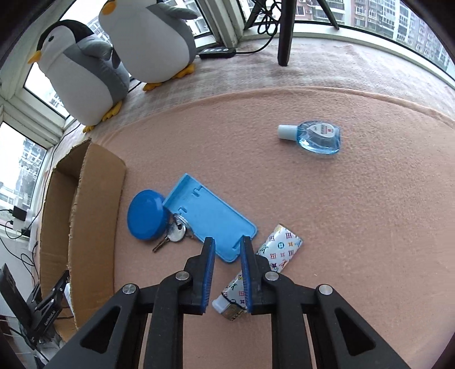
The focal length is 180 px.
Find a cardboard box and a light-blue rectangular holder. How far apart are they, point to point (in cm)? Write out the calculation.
Cardboard box: pixel (86, 182), depth ≈ 13.2 cm
Light-blue rectangular holder: pixel (209, 215), depth ≈ 14.3 cm
Difference across the image ≈ 12.9 cm
Depth difference = 14.3 − 13.2 = 1.1 cm
Total distance = √(difference across the image² + depth difference²) = √(12.9² + 1.1²) = 12.9 cm
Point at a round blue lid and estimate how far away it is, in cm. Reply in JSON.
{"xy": [147, 217], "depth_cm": 15.1}
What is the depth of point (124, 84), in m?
0.248
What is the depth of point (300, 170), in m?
0.137
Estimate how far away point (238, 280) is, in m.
0.112
